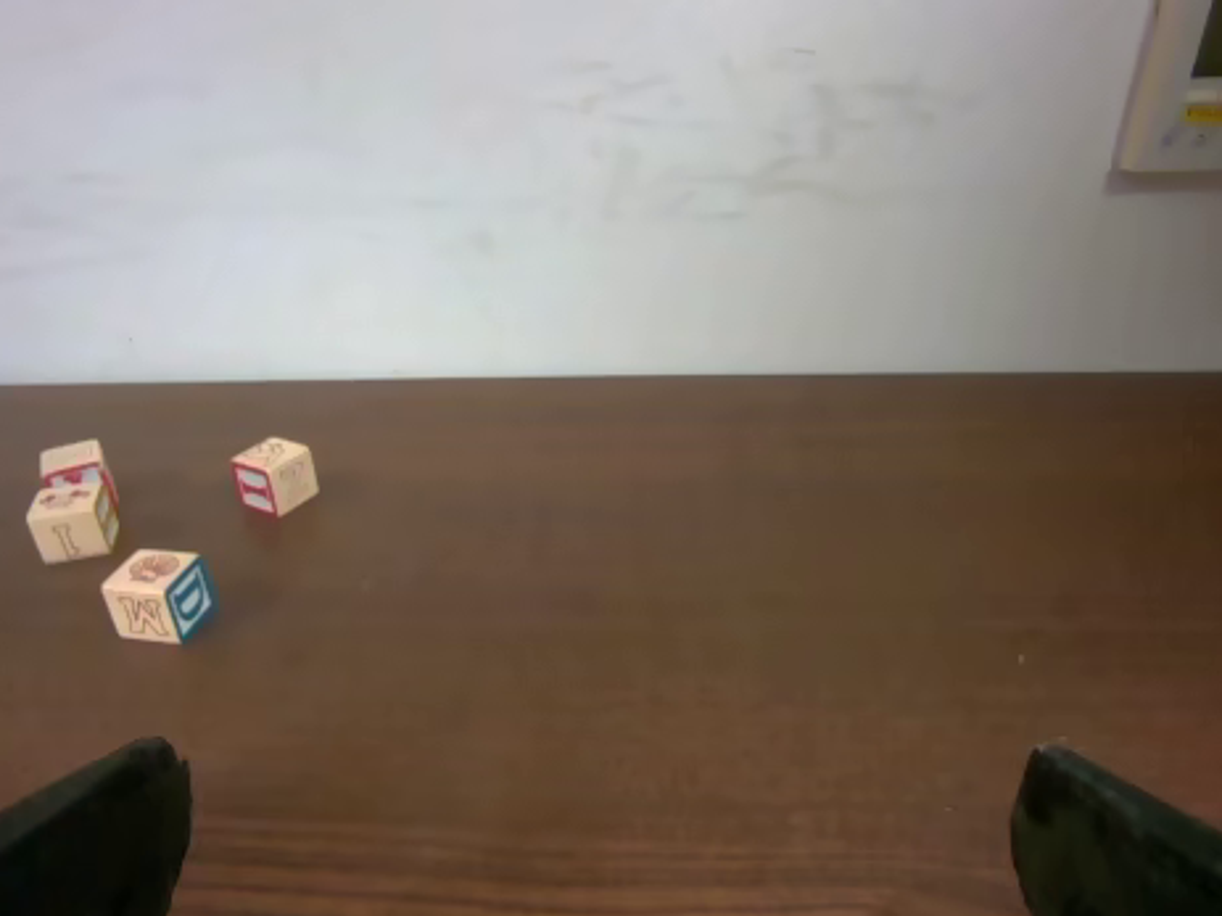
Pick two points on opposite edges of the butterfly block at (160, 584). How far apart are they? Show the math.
Physical span: about 3.8 cm
Edge pixels: (160, 553), (160, 640)
Apparent span = 640 - 553 = 87 px
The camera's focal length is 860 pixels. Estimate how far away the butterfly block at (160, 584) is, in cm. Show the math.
Depth = focal length * physical span / apparent span = 860 * 3.8 / 87 = 37.6 cm
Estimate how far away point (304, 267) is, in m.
0.606
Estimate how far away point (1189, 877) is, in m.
0.068
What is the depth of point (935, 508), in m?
0.468
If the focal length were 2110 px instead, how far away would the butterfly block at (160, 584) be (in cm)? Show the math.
Depth = focal length * physical span / apparent span = 2110 * 3.8 / 87 = 92.2 cm
